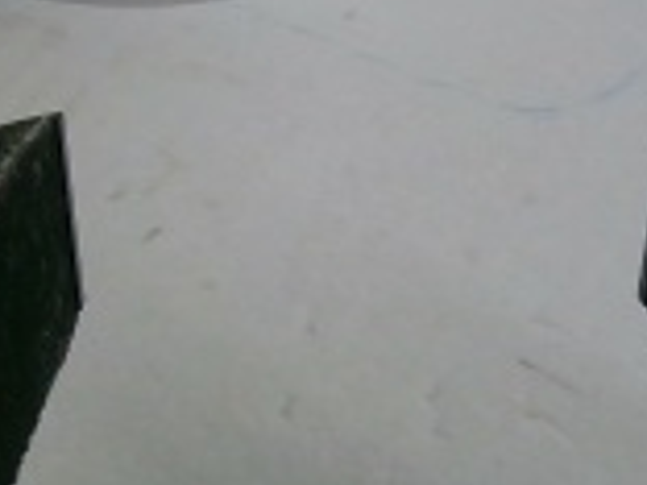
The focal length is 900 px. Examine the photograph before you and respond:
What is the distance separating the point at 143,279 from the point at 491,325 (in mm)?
73

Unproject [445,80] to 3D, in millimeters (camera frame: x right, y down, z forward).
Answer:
(31, -41, 229)

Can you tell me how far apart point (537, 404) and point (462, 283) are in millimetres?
30

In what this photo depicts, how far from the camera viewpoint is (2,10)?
246mm

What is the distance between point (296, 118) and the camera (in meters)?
0.221

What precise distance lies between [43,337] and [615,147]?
0.157 metres

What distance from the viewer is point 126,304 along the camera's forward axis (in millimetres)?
188

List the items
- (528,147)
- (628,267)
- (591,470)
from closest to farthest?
(591,470) → (628,267) → (528,147)

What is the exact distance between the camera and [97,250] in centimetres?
19.6

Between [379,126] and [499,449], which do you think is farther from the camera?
[379,126]

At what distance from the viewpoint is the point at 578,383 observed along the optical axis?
17.7cm

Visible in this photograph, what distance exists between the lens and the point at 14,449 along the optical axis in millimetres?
89

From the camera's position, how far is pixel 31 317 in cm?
9.6

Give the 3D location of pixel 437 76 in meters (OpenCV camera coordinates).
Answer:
(0.029, -0.042, 0.230)

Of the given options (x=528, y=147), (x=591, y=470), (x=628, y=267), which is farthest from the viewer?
(x=528, y=147)

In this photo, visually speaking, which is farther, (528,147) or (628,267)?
(528,147)

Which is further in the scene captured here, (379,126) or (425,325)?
(379,126)

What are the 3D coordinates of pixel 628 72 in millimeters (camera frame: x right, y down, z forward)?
(77, -43, 232)

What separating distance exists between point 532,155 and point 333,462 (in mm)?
90

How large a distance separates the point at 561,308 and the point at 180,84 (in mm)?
109

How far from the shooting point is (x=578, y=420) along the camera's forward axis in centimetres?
17.3

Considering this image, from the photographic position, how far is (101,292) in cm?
18.9
